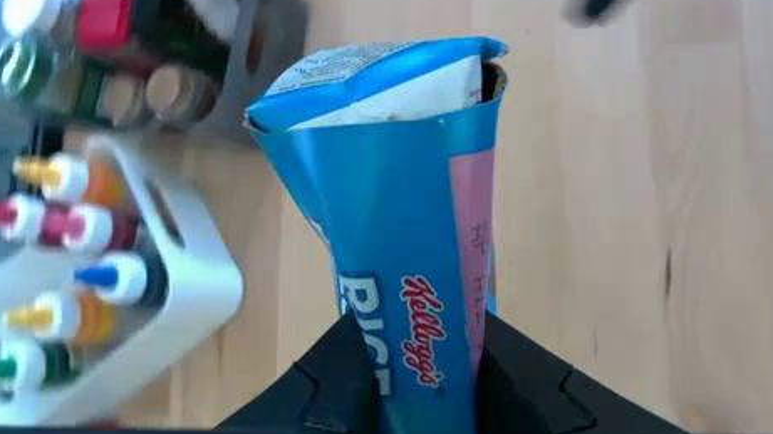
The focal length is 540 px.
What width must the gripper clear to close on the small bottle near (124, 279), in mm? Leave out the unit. 30
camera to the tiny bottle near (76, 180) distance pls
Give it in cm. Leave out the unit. 34.1
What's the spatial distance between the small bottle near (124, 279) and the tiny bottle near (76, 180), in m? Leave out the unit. 0.083
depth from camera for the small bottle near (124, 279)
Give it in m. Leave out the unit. 0.305
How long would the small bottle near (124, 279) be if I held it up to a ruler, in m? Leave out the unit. 0.050
